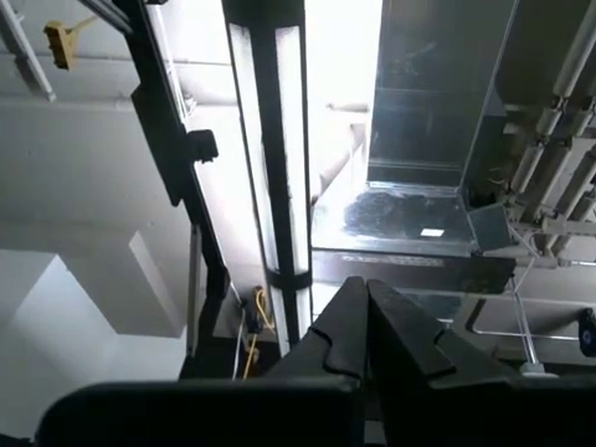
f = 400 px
Input: Where along the depth axis is pixel <575, 147>, counting from the camera?
Output: 2.08m
Input: From pixel <169, 288>, how far is pixel <563, 80>?
Output: 3.18m
Input: What's the camera's distance to pixel <563, 80>?
Output: 1.74m
Input: Depth difference? pixel <497, 339> vs. pixel <3, 296>.
Output: 0.69m
